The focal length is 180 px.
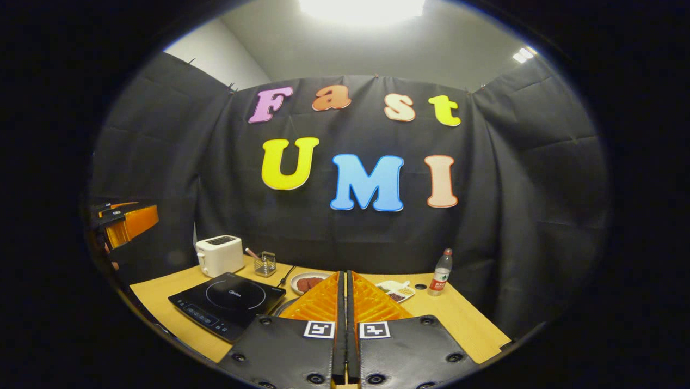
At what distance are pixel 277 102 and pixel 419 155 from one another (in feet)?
3.16

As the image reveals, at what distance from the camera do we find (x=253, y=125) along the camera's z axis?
93.8cm

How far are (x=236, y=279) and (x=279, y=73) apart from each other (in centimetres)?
276.8

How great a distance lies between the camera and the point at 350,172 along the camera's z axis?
2.845 ft

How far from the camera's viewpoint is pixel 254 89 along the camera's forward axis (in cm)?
100.7

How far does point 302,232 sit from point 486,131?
1.28 metres

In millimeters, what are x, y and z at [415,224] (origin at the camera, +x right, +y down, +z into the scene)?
(349, 168, 804)

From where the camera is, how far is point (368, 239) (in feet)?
2.70

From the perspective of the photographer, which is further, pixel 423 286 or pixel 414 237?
pixel 414 237

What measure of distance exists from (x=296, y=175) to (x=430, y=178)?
0.70 metres

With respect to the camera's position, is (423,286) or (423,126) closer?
(423,286)

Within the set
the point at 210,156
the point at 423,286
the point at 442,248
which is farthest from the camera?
the point at 210,156

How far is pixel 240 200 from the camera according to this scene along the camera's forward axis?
895 millimetres

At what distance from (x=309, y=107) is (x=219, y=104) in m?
0.80

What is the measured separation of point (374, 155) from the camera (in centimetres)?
87.0

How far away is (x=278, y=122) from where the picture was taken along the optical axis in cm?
94.5

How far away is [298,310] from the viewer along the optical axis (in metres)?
0.08

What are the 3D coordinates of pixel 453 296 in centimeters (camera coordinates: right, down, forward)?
(42.8, 45.1, 47.3)

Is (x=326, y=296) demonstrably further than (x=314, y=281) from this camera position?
No

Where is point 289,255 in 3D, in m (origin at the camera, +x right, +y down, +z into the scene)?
(-0.298, 0.368, 0.853)

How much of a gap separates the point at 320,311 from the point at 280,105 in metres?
1.22

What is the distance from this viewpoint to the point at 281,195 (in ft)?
2.92

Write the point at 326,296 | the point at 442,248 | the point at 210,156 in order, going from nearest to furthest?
the point at 326,296, the point at 442,248, the point at 210,156
